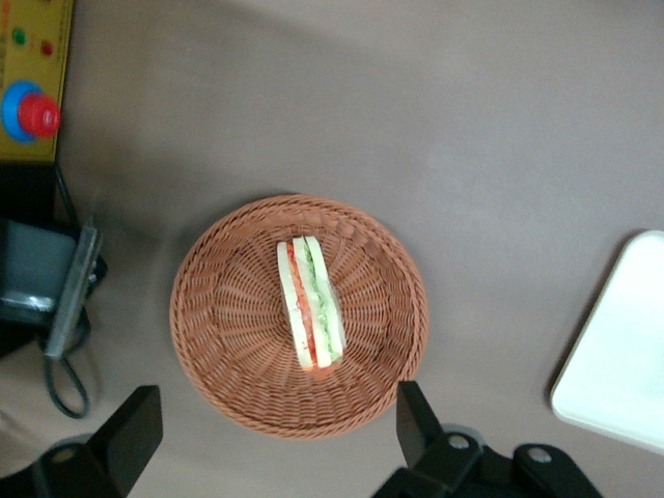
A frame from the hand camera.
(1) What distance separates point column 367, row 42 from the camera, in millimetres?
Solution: 446 millimetres
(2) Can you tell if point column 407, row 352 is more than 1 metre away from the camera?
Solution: no
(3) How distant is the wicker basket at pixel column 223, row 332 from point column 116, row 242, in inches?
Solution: 6.7 inches
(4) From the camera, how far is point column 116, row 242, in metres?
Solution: 0.491 metres
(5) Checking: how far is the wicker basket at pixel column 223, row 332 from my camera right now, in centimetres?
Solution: 50.0 centimetres
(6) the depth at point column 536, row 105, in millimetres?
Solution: 460 millimetres
